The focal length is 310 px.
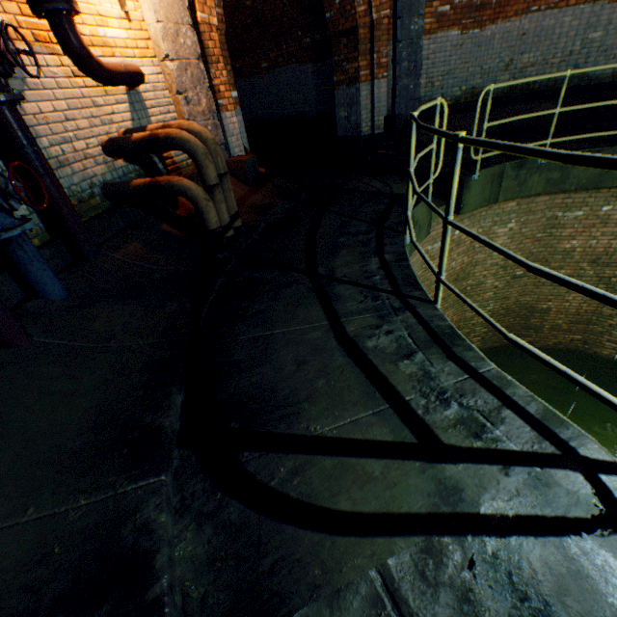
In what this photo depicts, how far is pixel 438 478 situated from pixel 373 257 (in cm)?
228

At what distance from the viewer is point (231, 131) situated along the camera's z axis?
17.9 ft

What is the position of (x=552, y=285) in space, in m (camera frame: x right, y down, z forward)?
(5.88, -0.55, 7.43)

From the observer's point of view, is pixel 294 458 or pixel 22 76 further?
pixel 22 76

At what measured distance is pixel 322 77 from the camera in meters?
8.65

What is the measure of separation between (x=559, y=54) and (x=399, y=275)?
8.81 meters

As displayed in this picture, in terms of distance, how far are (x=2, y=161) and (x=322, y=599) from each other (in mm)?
3823

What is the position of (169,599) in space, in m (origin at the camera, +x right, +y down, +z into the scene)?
(-0.52, 1.08, 1.15)

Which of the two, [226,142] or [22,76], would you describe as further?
[226,142]

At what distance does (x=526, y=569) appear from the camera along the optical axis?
1200mm

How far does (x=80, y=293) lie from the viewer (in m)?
2.78

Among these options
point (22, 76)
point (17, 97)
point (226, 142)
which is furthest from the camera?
point (226, 142)

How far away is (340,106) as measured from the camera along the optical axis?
25.7ft

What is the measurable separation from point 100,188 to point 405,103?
7195 millimetres

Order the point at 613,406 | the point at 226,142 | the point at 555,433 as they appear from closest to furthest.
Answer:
the point at 613,406, the point at 555,433, the point at 226,142

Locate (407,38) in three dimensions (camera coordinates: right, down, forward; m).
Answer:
(2.19, -6.00, 6.85)

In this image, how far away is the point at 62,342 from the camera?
7.59 feet

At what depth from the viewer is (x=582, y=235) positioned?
663 cm

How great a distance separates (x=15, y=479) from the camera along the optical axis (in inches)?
60.3

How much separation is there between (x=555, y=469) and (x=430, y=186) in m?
4.09

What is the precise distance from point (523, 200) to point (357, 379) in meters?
6.50

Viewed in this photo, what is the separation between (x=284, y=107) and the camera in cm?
1034

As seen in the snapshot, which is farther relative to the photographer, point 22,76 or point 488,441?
point 22,76
